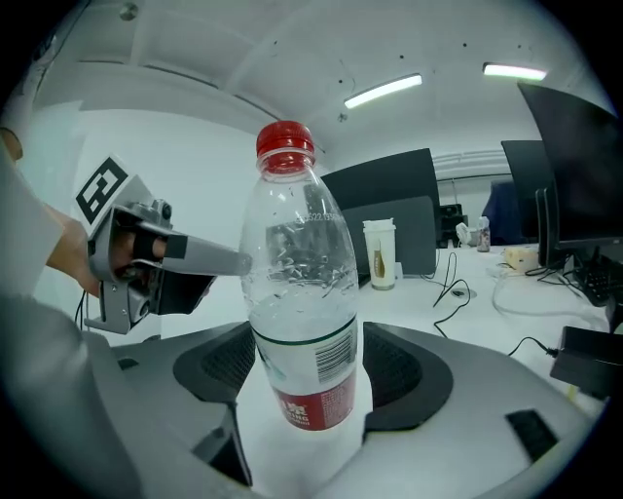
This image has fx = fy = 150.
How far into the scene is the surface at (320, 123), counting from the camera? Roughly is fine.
2.5 m
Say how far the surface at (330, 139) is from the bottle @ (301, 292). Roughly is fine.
4.1 m
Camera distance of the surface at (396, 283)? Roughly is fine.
0.4 m
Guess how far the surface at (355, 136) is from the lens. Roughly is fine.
2.7 m
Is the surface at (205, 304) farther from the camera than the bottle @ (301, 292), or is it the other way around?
The surface at (205, 304)
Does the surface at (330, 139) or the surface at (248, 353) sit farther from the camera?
The surface at (330, 139)
